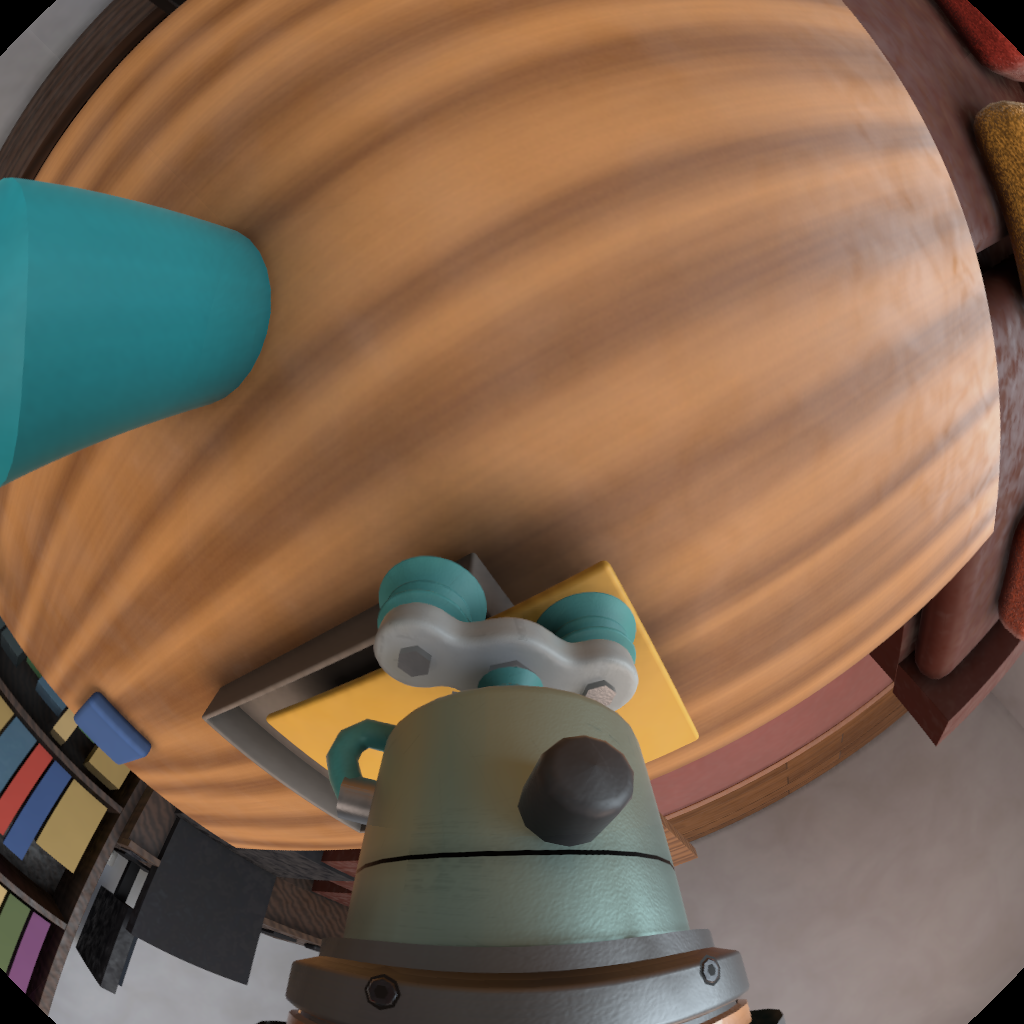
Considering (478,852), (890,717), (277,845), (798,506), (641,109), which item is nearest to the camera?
(478,852)

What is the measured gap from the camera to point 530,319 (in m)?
0.12

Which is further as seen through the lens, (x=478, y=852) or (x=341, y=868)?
(x=341, y=868)

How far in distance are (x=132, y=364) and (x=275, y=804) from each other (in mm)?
342

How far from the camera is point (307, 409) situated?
0.13 metres

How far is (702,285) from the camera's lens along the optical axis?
11.4cm

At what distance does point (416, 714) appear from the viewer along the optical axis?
63 mm

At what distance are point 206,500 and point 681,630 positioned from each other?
21.2cm

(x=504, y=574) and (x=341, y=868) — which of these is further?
(x=341, y=868)

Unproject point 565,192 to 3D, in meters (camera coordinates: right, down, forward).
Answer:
(0.017, -0.101, 0.103)

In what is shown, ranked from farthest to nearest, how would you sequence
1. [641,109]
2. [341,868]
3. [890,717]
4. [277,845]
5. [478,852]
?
[890,717]
[341,868]
[277,845]
[641,109]
[478,852]

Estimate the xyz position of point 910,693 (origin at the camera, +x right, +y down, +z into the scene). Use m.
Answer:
(0.977, 0.445, 0.602)

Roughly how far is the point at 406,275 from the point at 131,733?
39.8cm

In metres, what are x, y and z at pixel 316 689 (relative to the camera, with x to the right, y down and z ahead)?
(-0.096, 0.087, 0.175)

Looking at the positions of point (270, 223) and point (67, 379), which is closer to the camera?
point (67, 379)

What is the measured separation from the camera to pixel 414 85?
0.273ft

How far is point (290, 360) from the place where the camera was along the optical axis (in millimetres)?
121

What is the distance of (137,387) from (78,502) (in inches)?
6.46

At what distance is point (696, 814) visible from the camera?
1.72 meters

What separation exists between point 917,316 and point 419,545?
0.25 meters

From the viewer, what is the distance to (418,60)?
0.257 ft

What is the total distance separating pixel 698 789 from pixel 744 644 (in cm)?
203.7

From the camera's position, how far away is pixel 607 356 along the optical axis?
12.4 centimetres
